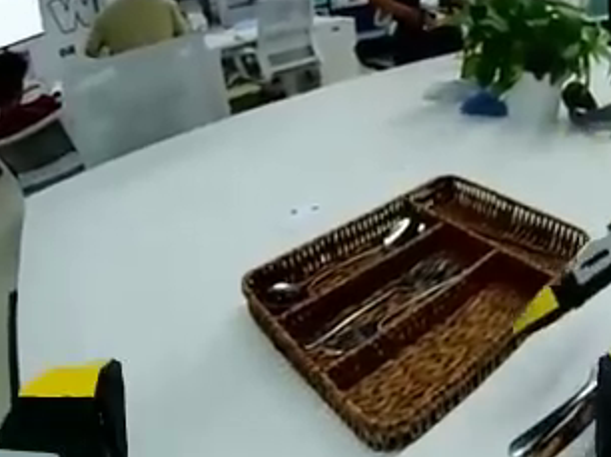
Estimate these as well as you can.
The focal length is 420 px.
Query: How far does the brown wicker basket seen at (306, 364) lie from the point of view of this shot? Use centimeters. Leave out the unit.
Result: 37.0
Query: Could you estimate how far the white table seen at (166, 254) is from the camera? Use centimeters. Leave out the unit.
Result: 62.2
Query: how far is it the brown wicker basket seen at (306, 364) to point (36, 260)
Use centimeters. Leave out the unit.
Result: 56.8
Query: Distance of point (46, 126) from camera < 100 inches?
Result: yes
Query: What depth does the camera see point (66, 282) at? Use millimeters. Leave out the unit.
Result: 591
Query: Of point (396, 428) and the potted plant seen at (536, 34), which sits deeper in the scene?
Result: potted plant seen at (536, 34)
